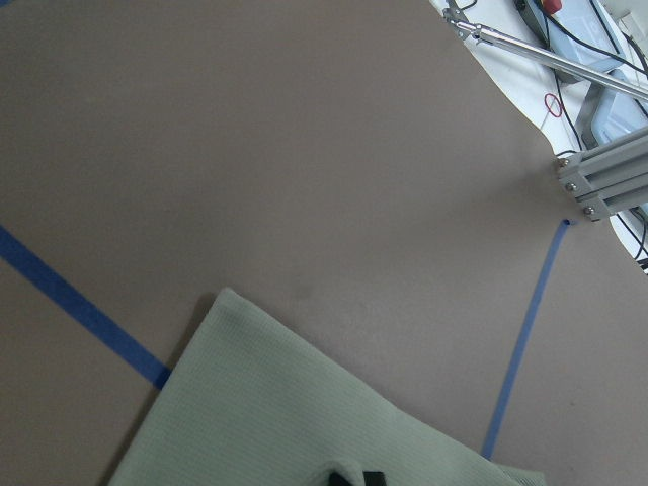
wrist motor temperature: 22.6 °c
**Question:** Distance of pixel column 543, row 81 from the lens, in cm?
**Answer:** 73.6

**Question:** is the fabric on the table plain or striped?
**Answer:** plain

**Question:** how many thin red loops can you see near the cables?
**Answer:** just one

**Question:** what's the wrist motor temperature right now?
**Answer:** 22.6 °c

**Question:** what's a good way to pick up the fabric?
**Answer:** pinch it gently by an edge or corner and lift slowly so it doesn't bunch up.

